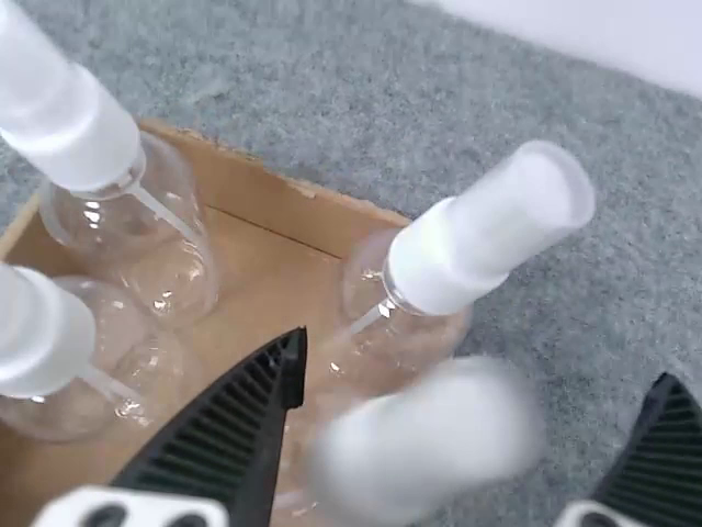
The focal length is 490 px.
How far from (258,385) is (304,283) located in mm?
192

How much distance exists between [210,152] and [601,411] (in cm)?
27.2

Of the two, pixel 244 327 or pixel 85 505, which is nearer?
pixel 85 505

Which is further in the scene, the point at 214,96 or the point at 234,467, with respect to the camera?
the point at 214,96

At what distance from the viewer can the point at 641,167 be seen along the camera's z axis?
37.2 centimetres

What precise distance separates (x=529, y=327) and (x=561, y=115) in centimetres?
18.4

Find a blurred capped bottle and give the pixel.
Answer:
(422, 445)

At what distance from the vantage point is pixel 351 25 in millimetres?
413

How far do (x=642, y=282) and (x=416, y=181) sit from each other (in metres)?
0.169

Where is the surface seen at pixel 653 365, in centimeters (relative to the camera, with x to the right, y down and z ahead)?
(18.7, 6.4, 31.6)

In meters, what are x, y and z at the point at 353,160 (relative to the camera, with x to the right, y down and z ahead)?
(-0.005, -0.076, 0.364)

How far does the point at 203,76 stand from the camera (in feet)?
1.225

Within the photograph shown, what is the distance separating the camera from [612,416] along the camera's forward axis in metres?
0.300

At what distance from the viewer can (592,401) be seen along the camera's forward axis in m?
0.304

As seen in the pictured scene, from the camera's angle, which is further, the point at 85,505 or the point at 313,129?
the point at 313,129

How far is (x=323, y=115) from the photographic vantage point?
0.376 m

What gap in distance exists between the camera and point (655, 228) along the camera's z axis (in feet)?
1.162

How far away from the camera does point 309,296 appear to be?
299 millimetres
